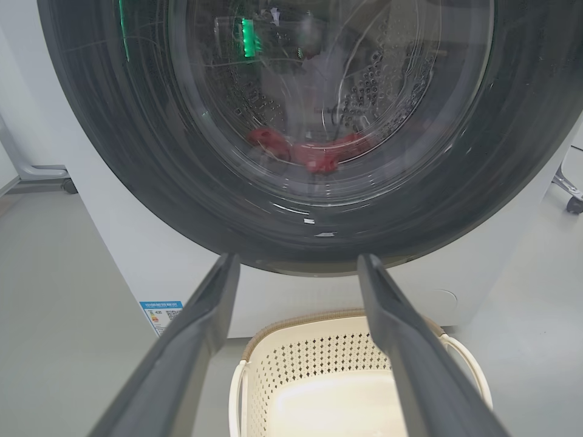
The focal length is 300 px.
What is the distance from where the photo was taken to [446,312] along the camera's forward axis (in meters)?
0.496

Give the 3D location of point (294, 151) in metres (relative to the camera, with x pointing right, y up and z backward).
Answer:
(0.005, 0.090, -0.404)

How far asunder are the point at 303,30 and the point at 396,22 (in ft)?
0.312

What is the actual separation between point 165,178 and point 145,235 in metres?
0.112

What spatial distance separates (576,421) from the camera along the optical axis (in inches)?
15.93

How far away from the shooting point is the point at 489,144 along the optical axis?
291 mm

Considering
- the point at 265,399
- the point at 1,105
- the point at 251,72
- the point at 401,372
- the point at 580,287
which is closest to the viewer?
the point at 401,372

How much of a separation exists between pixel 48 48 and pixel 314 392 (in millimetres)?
522

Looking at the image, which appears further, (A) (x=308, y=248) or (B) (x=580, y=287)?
(B) (x=580, y=287)

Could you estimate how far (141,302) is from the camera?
45.4 centimetres

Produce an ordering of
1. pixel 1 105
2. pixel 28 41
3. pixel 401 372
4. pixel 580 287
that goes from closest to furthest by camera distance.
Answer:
pixel 401 372 < pixel 28 41 < pixel 580 287 < pixel 1 105

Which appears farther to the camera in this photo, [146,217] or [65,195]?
[65,195]

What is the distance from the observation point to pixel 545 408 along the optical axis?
42.4 cm

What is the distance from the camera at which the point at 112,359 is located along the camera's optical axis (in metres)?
0.520

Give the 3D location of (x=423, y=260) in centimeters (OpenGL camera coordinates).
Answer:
(19.3, -6.1, -41.7)

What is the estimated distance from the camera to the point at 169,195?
0.315 m

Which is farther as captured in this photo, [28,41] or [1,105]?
[1,105]

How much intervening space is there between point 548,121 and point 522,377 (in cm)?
45.1

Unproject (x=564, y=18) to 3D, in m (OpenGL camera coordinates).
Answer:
(0.219, 0.162, -0.222)

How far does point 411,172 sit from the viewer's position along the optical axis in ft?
1.140

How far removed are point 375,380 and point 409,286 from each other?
168 mm

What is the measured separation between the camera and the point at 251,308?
18.35 inches

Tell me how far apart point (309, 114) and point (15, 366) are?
666 millimetres
